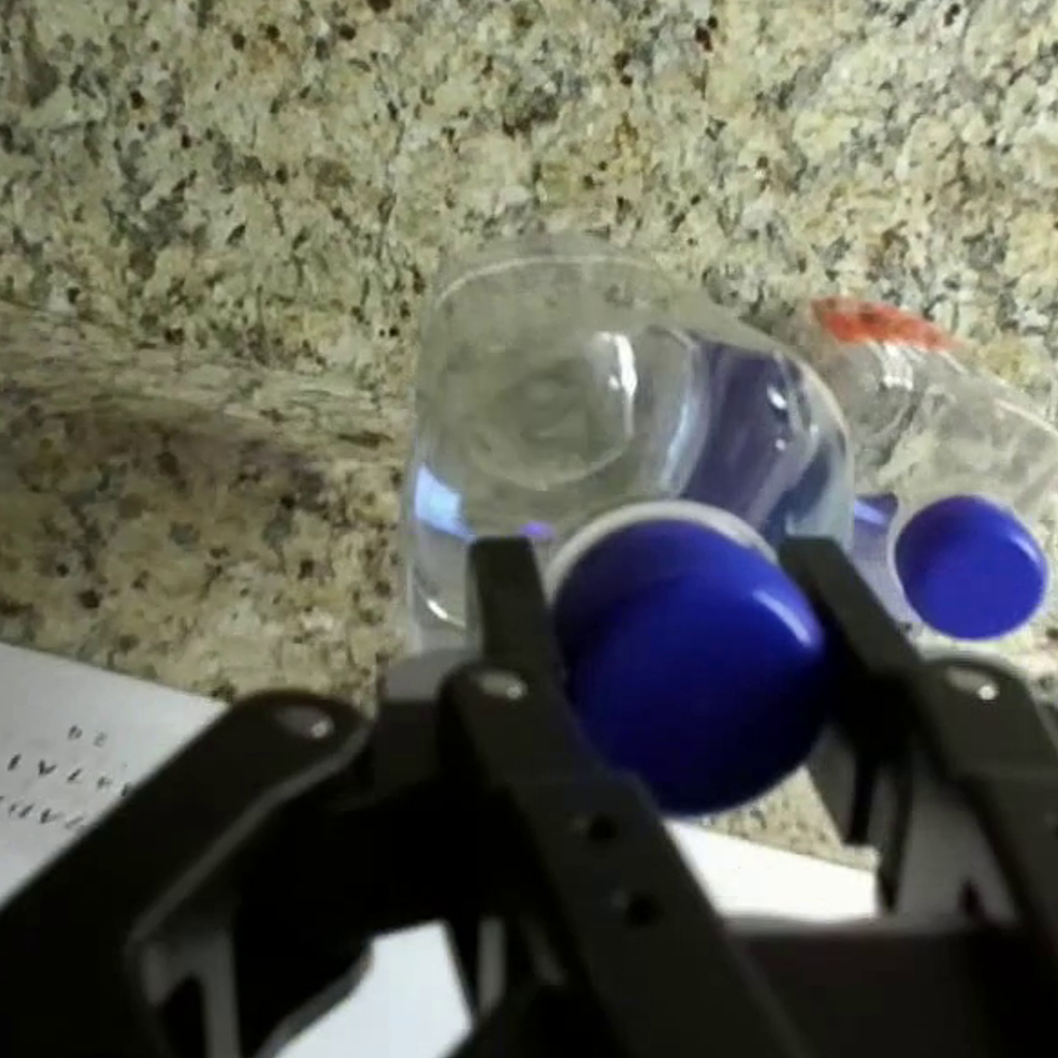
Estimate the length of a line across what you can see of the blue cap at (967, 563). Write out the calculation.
Real size ≈ 3.4 cm
Opposite edges: (929, 502), (1010, 632)
Apparent size = sqrt((1010 - 929)^2 + (632 - 502)^2) = 153 px
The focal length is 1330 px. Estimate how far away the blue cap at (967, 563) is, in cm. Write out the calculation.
Distance = focal length * real size / apparent size = 1330 * 3.4 / 153 = 29.6 cm
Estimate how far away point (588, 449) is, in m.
0.179
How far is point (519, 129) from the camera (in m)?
0.448
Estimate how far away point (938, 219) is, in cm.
44.1
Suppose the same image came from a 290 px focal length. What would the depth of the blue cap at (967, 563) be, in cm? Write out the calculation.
Distance = focal length * real size / apparent size = 290 * 3.4 / 153 = 6.4 cm
